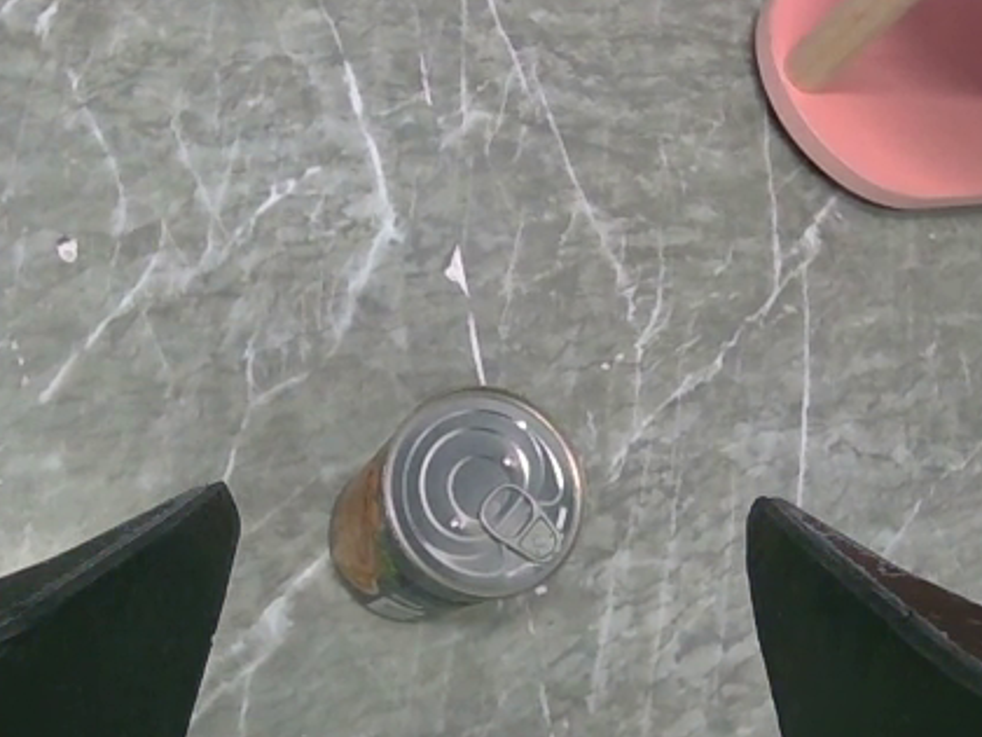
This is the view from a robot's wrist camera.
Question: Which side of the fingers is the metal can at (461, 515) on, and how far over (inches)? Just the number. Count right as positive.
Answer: -0.6

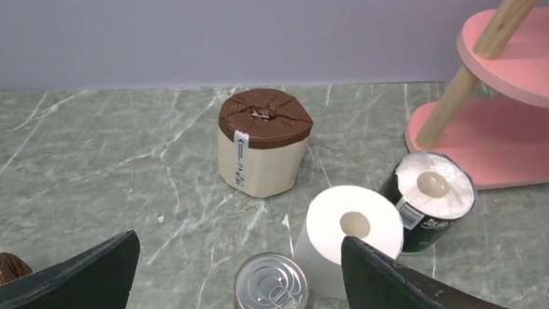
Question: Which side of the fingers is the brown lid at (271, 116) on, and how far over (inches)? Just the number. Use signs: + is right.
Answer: +1.0

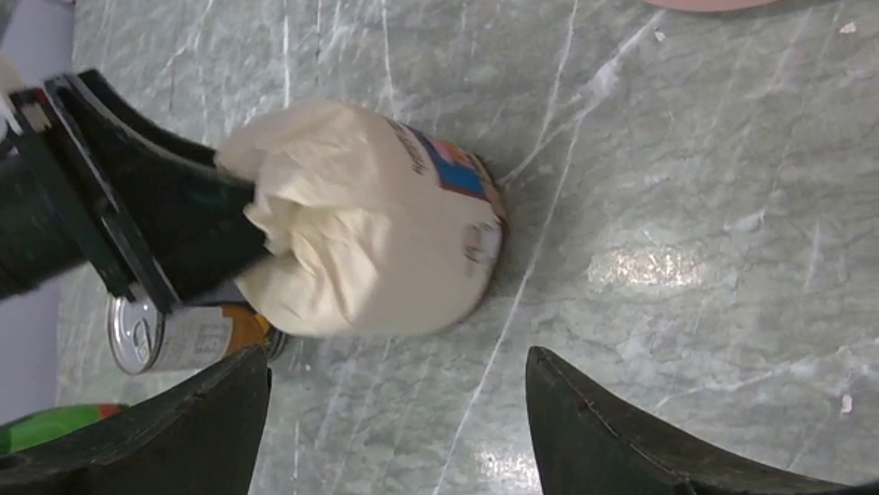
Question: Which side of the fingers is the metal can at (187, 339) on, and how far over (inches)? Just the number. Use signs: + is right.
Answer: -5.8

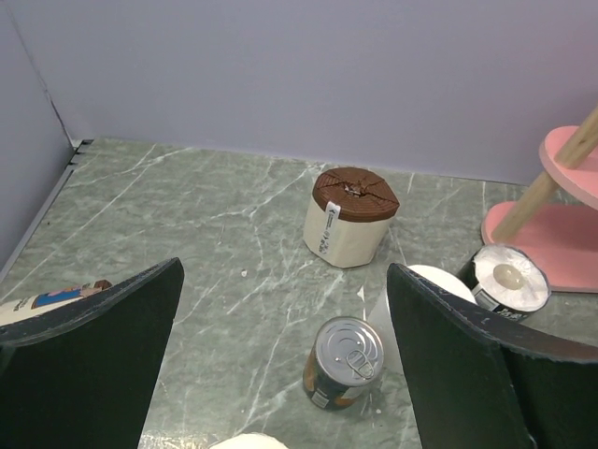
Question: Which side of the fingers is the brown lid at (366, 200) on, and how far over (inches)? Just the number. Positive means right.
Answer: +3.9

